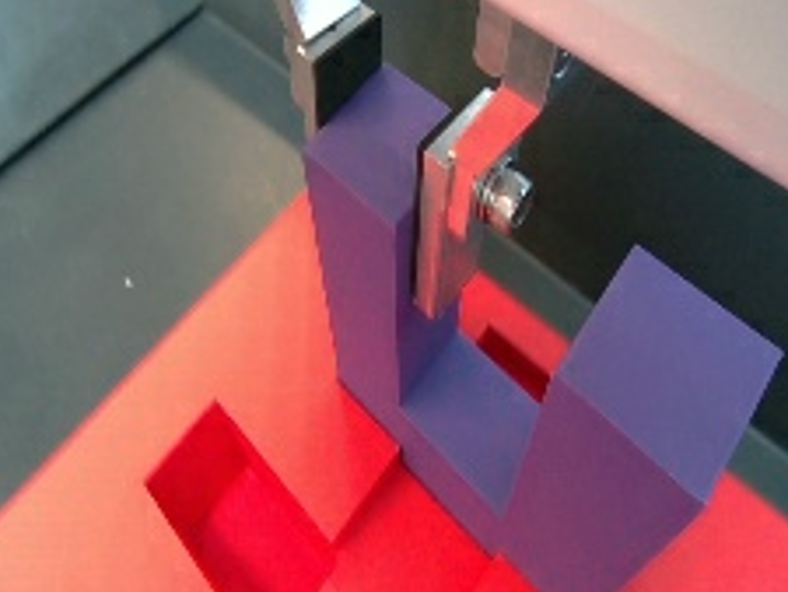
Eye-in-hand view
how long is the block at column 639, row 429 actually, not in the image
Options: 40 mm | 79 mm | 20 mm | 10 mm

79 mm

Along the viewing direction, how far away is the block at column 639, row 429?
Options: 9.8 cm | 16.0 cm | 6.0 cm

9.8 cm

